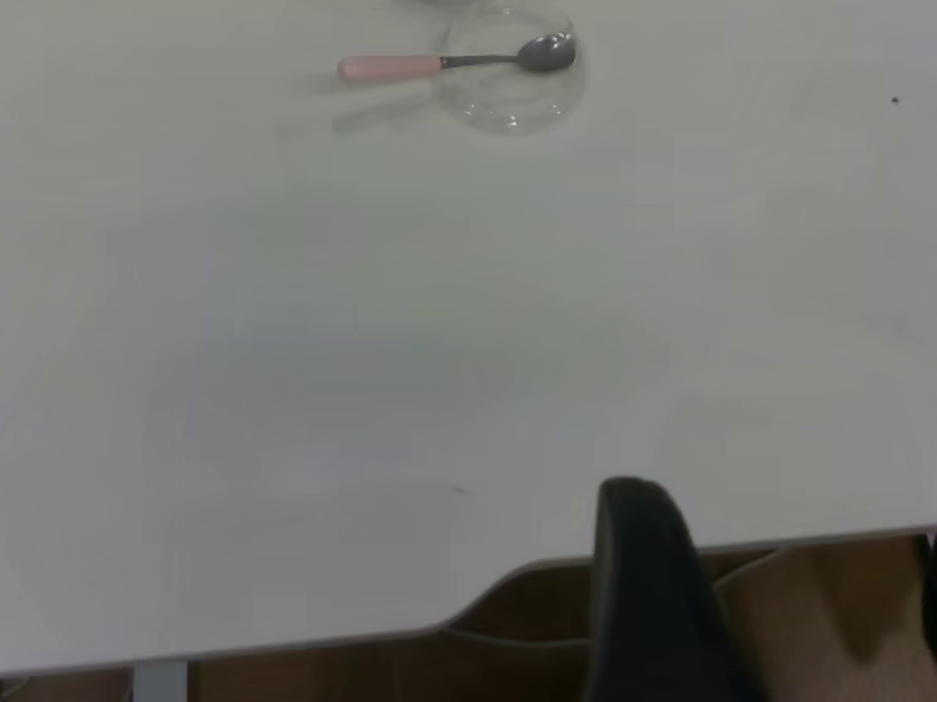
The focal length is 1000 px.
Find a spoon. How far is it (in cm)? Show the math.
Location: (548, 53)
Endpoints: (340, 77), (575, 50)
Apparent size = sqrt((575 - 340)**2 + (77 - 50)**2) = 237 px
True size ~ 13.5 cm
Depth = focal length * true size / apparent size = 1000 * 13.5 / 237 = 57.0 cm
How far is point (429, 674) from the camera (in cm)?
123.4
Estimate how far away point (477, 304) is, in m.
0.515
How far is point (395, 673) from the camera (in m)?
1.236
